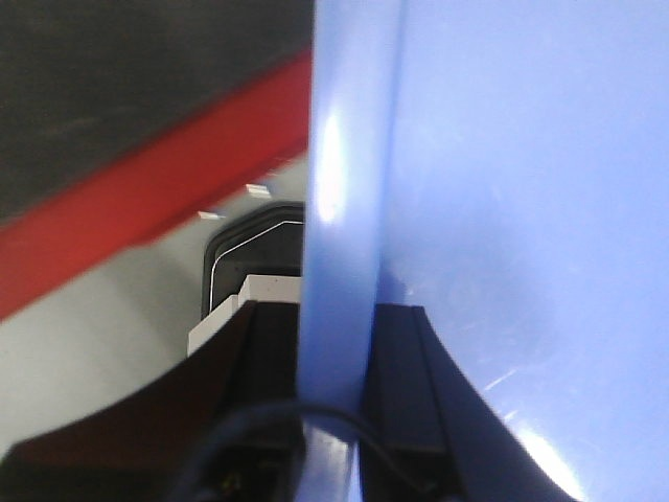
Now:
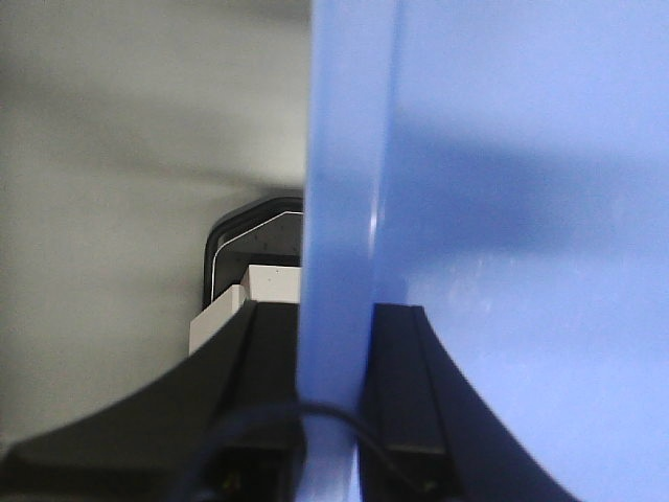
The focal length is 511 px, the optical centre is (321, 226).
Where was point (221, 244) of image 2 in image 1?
[220, 253]
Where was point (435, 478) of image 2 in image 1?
on the gripper
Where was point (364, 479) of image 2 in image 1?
on the gripper
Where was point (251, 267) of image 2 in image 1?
[250, 276]
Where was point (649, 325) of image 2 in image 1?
out of view
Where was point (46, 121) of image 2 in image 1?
hidden
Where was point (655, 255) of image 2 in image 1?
out of view
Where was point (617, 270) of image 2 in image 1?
out of view
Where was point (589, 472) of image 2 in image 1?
out of view
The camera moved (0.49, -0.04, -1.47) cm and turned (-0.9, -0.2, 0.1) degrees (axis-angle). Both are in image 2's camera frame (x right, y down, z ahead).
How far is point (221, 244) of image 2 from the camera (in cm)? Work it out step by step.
Match in image 1: (220, 253)
Lens distortion: small
Without the rotation = (220, 253) rotated by (0.9, 0.2, -0.1) degrees = (222, 245)
Disparity in x = 222 - 221 = 1 px, too small to triangulate
Depth ~ 94.2 cm
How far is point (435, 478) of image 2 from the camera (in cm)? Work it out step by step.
Match in image 1: it moves with the camera, so can't triangulate
Depth ~ 7.1 cm
